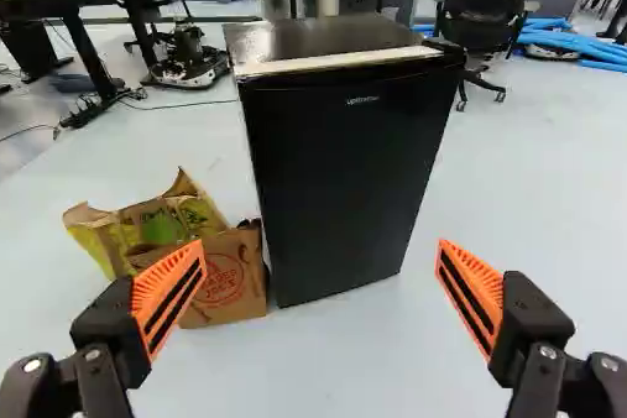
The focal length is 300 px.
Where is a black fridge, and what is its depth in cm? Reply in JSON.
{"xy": [345, 97], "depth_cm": 54.9}
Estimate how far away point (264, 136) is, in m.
0.551
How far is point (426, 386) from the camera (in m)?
0.828
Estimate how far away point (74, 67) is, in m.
2.784
